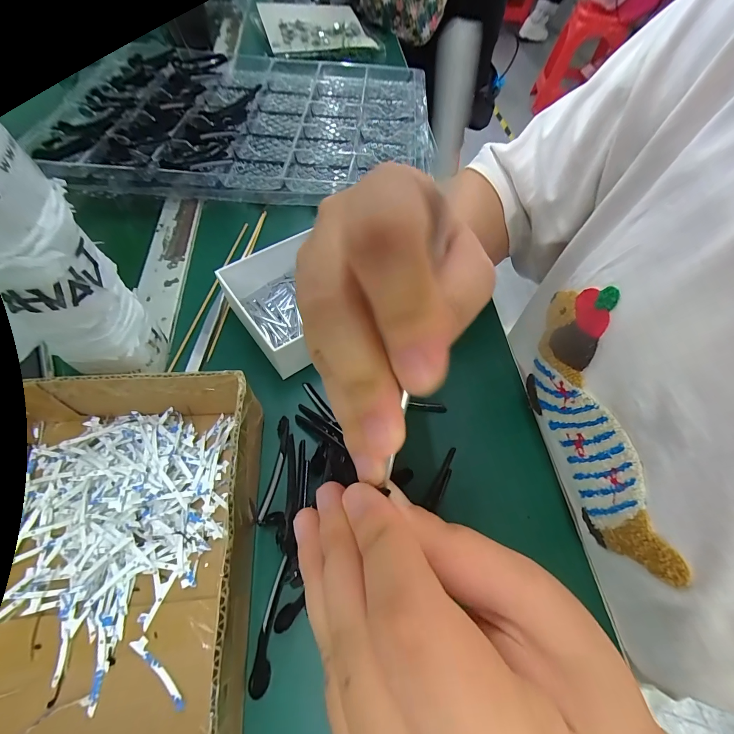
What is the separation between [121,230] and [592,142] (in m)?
0.473

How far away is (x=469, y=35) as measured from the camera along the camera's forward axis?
76.6 centimetres

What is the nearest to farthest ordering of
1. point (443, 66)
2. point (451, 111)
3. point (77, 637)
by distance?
point (77, 637)
point (443, 66)
point (451, 111)

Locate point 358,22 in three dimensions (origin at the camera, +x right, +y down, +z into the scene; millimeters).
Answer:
(-19, -741, 730)

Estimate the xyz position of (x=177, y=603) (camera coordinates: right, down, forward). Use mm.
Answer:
(-111, 139, 199)

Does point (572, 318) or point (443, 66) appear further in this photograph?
point (443, 66)

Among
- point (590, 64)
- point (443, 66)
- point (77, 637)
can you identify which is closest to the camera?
point (77, 637)

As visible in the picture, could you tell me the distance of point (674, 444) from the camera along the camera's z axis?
0.554ft

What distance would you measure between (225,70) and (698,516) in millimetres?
677

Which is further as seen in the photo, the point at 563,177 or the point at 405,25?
the point at 405,25

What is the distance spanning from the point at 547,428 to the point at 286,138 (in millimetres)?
444

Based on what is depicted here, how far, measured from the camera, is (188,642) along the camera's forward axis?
7.47 inches

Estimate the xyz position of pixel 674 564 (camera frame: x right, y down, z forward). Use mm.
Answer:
(144, 92, 159)

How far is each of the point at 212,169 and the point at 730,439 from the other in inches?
17.57

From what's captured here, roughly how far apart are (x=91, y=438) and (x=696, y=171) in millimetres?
377

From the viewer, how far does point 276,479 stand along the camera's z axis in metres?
0.242

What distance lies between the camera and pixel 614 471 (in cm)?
20.2

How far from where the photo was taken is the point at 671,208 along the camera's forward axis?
170 mm

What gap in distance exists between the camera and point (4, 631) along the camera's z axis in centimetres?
18.4

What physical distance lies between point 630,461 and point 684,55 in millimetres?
206

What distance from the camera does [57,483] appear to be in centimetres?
21.7

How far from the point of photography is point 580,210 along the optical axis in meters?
0.228

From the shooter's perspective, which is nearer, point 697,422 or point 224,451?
point 697,422
